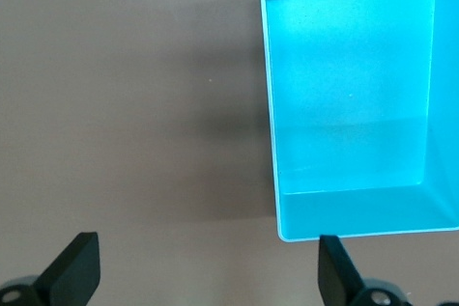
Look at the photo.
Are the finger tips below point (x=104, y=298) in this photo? No.
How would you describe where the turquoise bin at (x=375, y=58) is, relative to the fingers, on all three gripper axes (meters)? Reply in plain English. Move 0.203 m to the right, 0.088 m up and 0.357 m forward.
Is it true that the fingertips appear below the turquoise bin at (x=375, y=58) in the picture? Yes.
